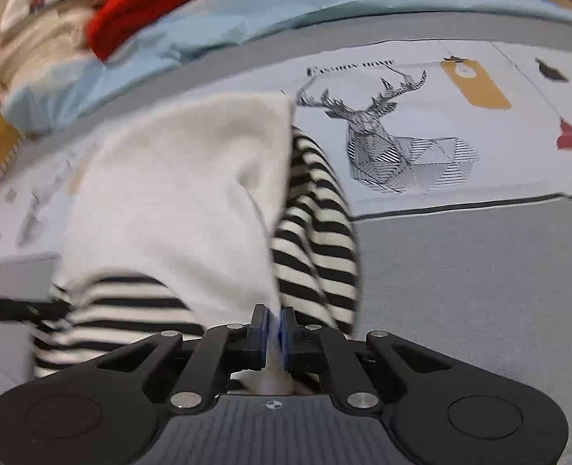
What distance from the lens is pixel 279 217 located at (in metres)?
0.190

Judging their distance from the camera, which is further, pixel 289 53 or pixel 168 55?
pixel 168 55

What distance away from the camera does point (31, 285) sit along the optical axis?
0.331 m

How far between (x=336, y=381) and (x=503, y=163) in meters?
0.257

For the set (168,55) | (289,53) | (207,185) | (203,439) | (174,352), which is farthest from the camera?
(168,55)

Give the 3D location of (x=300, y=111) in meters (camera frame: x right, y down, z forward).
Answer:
(0.017, -0.141, 0.329)

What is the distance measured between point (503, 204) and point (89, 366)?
27.0 centimetres

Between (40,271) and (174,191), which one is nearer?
(174,191)

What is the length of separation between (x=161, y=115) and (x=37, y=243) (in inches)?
14.20

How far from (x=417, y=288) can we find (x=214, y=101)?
0.213m

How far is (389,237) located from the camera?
21.3 cm

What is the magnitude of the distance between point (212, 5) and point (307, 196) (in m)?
0.602

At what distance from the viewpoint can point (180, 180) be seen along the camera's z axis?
0.214 m

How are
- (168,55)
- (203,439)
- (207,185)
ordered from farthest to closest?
1. (168,55)
2. (207,185)
3. (203,439)

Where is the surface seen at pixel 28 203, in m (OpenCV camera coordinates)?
(-0.584, -0.074, 0.494)

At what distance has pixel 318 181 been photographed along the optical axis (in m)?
0.205

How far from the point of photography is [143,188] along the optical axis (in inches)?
8.50

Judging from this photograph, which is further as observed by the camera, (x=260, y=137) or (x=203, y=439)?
(x=260, y=137)

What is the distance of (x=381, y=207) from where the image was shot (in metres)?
0.229

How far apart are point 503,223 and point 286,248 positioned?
0.554ft

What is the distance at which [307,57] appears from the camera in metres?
0.405

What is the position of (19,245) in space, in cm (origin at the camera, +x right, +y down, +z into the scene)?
(-51.3, 1.9, 40.9)

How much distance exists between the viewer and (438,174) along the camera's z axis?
0.229m
